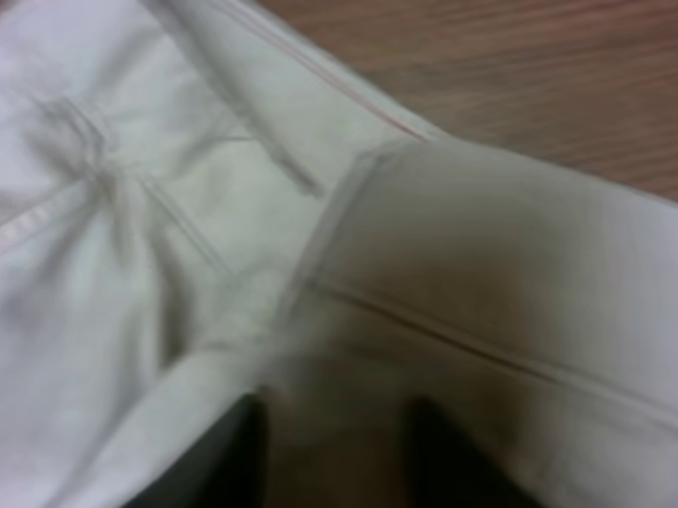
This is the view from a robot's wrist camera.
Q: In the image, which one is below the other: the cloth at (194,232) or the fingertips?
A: the fingertips
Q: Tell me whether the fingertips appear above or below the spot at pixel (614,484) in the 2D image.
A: above
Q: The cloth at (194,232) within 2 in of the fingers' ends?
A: no
